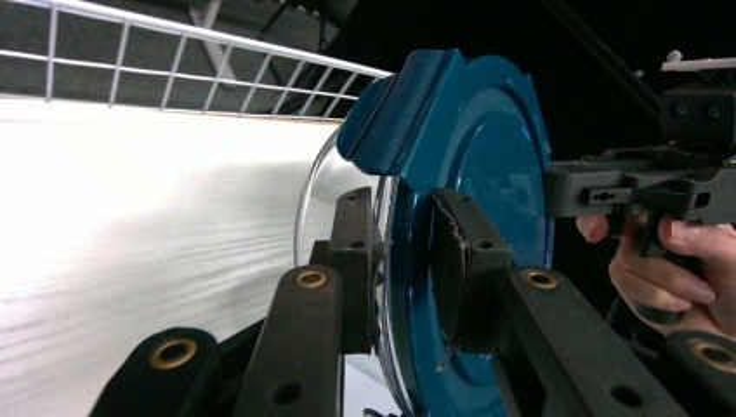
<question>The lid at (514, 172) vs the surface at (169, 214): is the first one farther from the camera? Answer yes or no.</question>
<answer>no</answer>
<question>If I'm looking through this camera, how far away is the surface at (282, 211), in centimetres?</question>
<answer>roughly 47.5 centimetres</answer>
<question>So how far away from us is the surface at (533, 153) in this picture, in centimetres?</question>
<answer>roughly 20.2 centimetres</answer>
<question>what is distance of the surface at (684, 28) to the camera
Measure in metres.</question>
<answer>roughly 0.950 metres</answer>
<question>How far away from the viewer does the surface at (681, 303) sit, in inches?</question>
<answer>roughly 8.9 inches</answer>
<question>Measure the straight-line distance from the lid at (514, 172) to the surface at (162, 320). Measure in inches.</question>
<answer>roughly 11.9 inches</answer>
